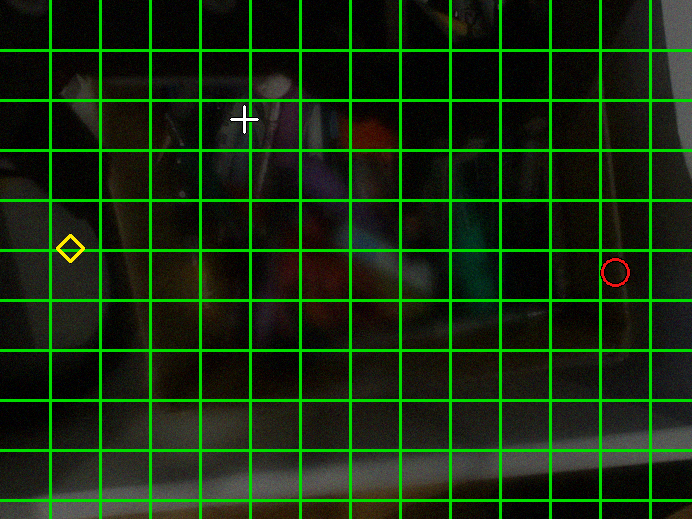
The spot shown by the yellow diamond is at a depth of 35.0 centimetres.
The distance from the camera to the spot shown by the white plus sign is 26.4 centimetres.
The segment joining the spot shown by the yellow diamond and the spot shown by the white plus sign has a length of 16.9 centimetres.
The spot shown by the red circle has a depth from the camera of 20.1 centimetres.
